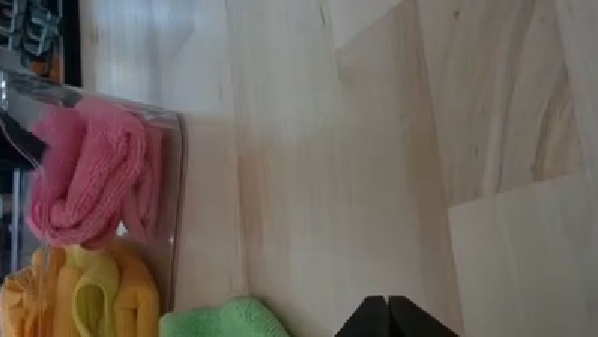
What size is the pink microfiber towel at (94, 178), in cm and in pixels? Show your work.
Real size ≈ 9.6 cm
Opposite edges: (90, 249), (100, 101)
Size in pixels = √((100 - 90)² + (249 - 101)²) = 148 px
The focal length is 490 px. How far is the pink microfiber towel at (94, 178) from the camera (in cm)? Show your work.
Depth = focal length · real size / size in pixels = 490 · 9.6 / 148 = 31.8 cm
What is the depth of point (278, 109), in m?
0.241
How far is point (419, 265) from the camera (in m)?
0.169
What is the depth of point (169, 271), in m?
0.352
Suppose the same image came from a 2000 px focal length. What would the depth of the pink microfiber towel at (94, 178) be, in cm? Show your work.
Depth = focal length · real size / size in pixels = 2000 · 9.6 / 148 = 129.7 cm
